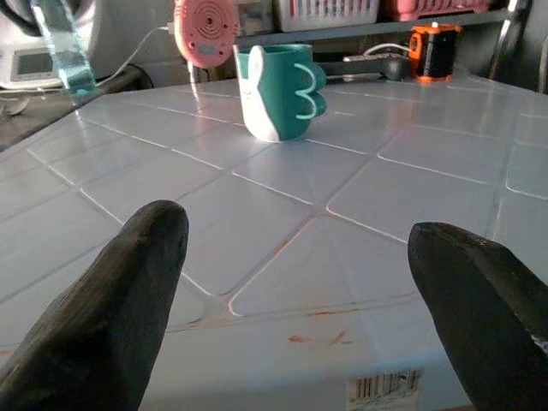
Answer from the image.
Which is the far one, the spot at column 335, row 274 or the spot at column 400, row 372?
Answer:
The spot at column 335, row 274.
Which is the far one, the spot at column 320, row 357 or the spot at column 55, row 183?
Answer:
The spot at column 55, row 183.
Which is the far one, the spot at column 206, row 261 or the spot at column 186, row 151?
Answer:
The spot at column 186, row 151.
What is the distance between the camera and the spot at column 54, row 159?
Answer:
Roughly 15.9 inches.
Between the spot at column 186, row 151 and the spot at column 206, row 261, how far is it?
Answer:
Roughly 8.1 inches.
